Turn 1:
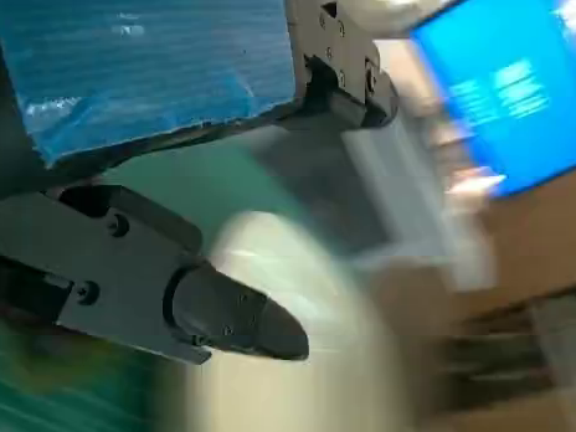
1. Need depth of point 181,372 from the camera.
Estimated at 26.7 centimetres.
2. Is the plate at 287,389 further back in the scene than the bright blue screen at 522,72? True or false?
false
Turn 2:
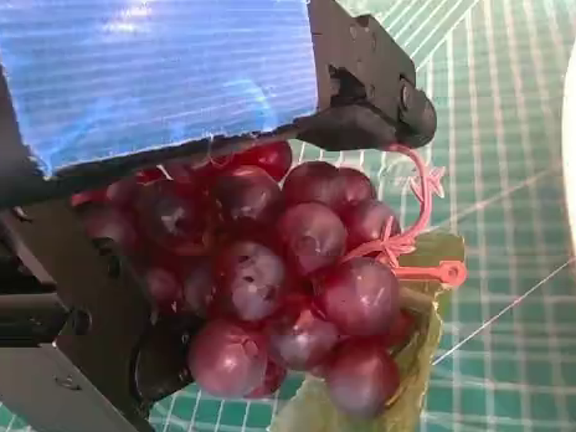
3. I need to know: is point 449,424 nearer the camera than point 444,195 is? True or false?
true
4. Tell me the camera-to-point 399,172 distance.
The depth is 20.5 centimetres.
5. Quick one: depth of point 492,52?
Somewhere near 23.9 centimetres.
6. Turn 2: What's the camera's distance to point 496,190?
Around 18.5 centimetres.
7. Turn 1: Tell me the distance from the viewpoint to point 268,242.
Roughly 41.2 centimetres.
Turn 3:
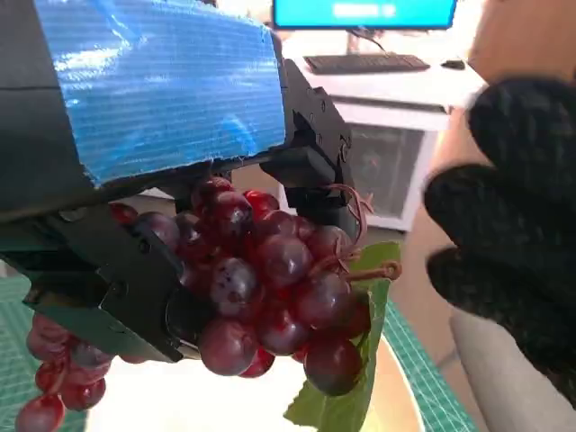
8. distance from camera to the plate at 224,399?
Approximately 30.3 centimetres.
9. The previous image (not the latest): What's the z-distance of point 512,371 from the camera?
Point 512,371 sits about 14.2 centimetres away.
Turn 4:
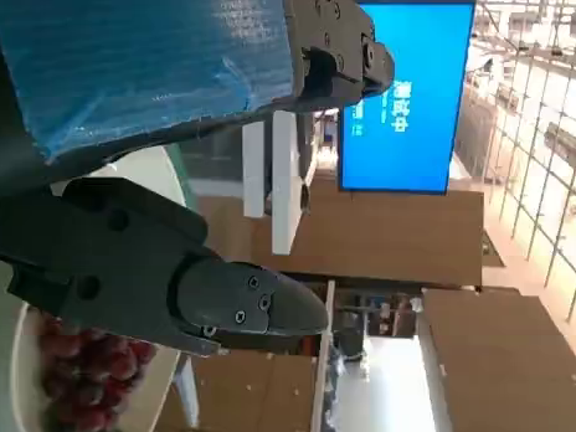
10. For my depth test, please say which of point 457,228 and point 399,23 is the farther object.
Point 457,228, it's more distant.
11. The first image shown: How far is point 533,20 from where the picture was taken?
I'd say 114.0 centimetres.
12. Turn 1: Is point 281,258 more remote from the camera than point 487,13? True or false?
false
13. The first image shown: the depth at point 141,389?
I'd estimate 28.1 centimetres.
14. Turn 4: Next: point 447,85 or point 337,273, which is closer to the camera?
The closer one is point 447,85.
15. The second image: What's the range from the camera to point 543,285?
15.6 centimetres from the camera.
